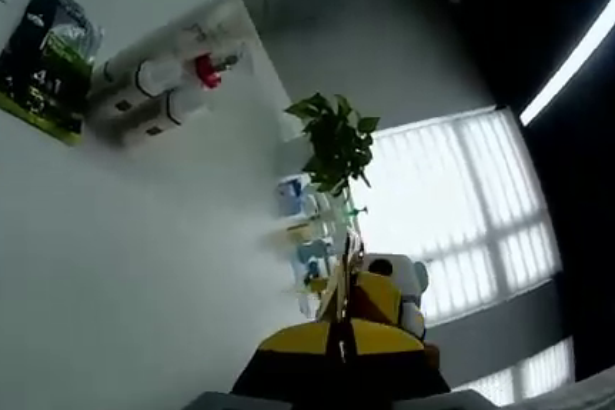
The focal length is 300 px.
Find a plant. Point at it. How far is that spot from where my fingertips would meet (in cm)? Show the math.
Where the fingertips would meet: at (331, 298), depth ≈ 12.4 cm
Plant: at (341, 145), depth ≈ 101.8 cm
Ahead = object depth - fingertip depth = 101.8 - 12.4 = 89.4 cm
Right of the fingertips ≈ 1.7 cm
Down from the fingertips ≈ -17.6 cm
Total distance = sqrt(ahead^2 + right^2 + down^2) = sqrt(89.4^2 + 1.7^2 + (-17.6)^2) = 91.1 cm
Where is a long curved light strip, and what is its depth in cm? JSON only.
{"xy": [547, 92], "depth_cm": 171.7}
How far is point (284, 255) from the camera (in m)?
0.801
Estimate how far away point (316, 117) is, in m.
1.086
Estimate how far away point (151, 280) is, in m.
0.270
